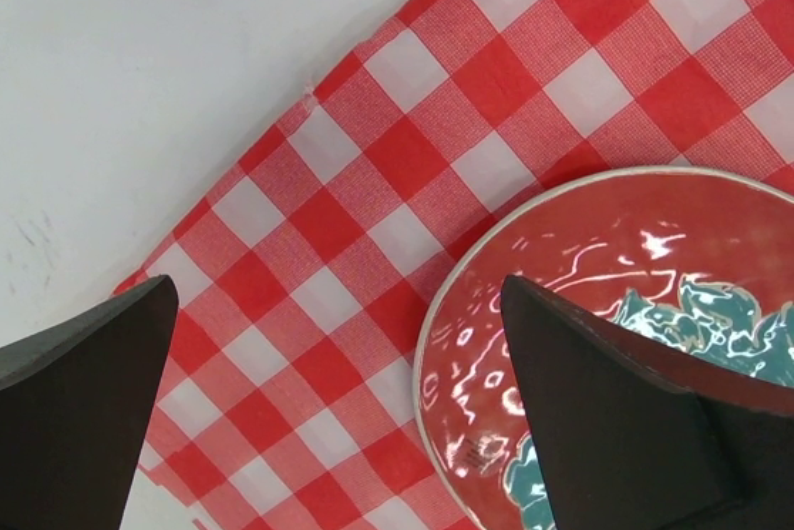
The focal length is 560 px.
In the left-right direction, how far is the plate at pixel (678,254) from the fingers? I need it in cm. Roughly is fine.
About 16 centimeters right.
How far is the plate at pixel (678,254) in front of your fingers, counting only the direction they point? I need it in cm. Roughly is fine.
Something like 7 centimeters.
